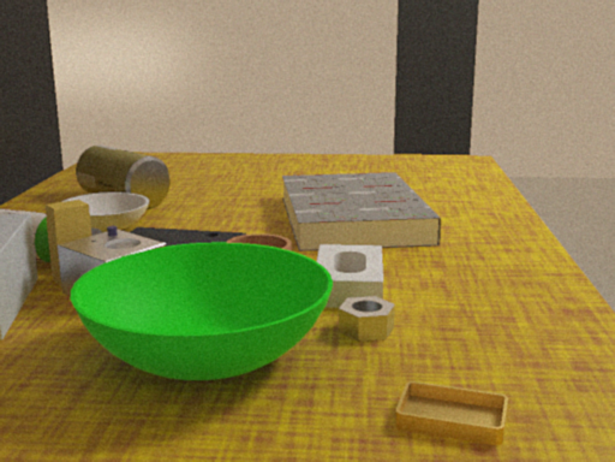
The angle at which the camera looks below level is 17°.
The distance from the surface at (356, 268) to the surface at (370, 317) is 14.2 centimetres.
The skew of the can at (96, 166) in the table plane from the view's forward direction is 46°.
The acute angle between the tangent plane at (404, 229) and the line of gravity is 0°.
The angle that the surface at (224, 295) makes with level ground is 43°.
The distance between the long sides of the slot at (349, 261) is 2.9 centimetres.
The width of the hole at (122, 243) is 3.1 centimetres.
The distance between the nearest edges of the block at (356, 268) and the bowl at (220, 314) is 3.6 centimetres.
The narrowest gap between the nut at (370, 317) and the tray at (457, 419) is 8.8 centimetres.
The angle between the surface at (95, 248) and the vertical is 90°.
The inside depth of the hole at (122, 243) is 0.4 centimetres.
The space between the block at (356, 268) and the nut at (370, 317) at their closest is 2.3 centimetres.
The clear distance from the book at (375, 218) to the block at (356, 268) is 5.6 centimetres.
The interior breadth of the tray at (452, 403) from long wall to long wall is 3.9 centimetres.
